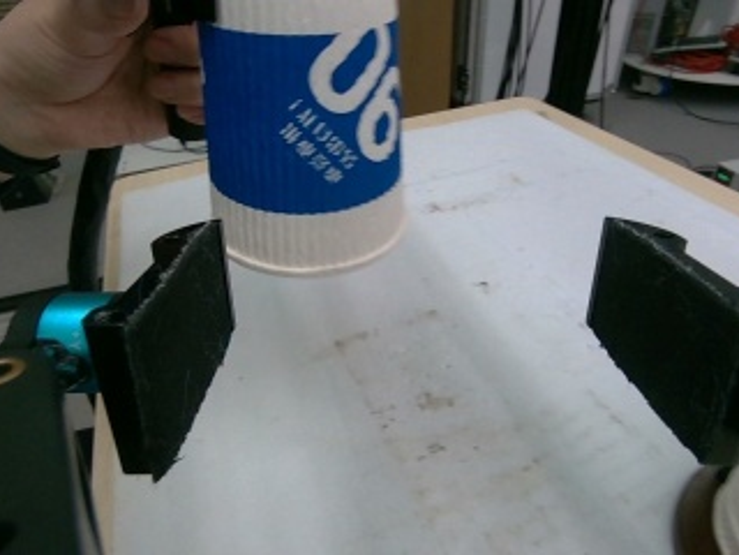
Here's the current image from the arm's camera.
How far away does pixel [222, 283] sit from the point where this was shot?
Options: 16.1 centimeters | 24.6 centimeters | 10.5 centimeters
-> 10.5 centimeters
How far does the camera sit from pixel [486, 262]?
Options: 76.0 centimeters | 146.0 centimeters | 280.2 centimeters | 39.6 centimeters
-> 39.6 centimeters
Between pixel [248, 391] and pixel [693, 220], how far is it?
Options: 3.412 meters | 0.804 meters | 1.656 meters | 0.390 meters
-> 0.390 meters
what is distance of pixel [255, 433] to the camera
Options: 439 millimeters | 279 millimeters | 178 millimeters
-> 279 millimeters
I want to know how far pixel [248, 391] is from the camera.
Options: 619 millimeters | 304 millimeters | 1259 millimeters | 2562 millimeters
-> 304 millimeters
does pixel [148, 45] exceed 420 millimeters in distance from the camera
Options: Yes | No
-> No
